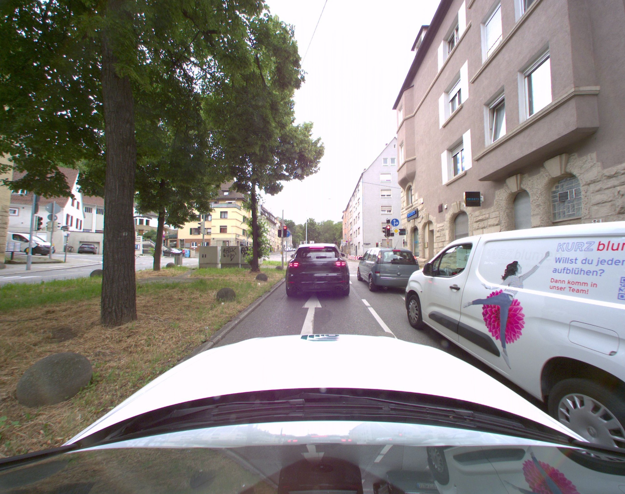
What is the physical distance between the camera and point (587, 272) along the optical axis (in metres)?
1.76

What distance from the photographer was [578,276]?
1805 millimetres

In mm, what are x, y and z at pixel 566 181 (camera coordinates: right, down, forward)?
(7047, -1786, 6597)

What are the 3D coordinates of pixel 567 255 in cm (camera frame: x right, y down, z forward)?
(207, 8, 194)

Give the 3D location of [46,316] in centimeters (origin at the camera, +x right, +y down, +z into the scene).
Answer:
(-441, 113, 382)

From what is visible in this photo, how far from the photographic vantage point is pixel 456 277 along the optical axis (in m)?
3.26

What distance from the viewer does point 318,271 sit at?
6.71 m

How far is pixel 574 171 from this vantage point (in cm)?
618

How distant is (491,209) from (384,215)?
29121 millimetres

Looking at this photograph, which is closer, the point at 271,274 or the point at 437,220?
the point at 271,274

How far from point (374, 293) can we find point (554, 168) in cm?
619

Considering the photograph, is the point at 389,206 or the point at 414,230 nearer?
the point at 414,230

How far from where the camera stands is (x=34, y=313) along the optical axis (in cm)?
399

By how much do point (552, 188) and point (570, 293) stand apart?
751cm

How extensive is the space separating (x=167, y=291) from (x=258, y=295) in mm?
2380

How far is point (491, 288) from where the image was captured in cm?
260

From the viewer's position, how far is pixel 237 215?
49.7 meters

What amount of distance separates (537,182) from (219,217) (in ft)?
164

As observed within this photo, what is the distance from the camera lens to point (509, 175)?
837cm

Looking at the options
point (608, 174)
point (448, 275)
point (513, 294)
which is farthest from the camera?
point (608, 174)

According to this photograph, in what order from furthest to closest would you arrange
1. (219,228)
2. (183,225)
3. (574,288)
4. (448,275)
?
1. (219,228)
2. (183,225)
3. (448,275)
4. (574,288)

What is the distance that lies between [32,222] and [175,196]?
32.4ft

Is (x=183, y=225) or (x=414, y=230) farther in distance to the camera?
(x=414, y=230)
